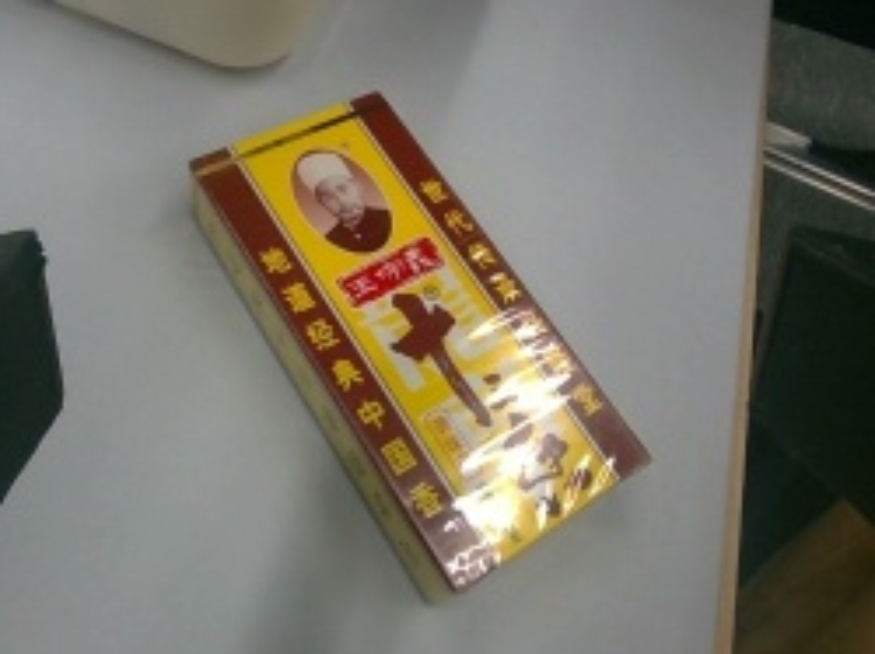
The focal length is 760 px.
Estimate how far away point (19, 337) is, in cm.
7.9
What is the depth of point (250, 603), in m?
0.168
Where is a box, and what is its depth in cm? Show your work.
Position in the image: (474, 424)
Endpoints: (291, 122), (542, 535)
Size in pixels = √((542 − 291)² + (535 − 122)²) = 483 px
Physical size ≈ 11.9 cm
Depth = focal length × physical size / size in pixels = 760 × 11.9 / 483 = 18.7 cm
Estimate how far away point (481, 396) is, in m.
0.176
